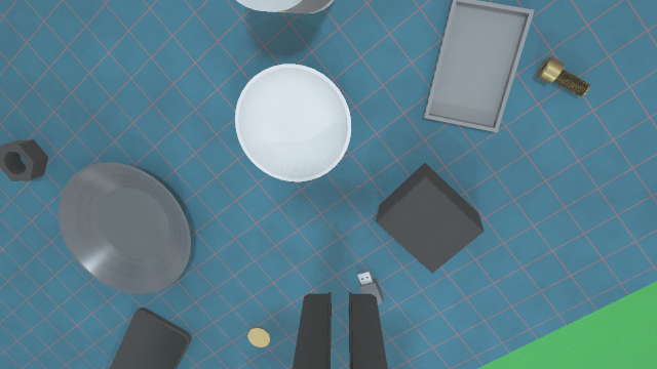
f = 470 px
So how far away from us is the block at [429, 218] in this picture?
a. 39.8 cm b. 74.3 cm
a
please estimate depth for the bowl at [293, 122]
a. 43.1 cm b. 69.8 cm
a
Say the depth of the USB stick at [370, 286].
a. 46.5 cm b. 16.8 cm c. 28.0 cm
a
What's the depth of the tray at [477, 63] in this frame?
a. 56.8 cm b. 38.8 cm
b
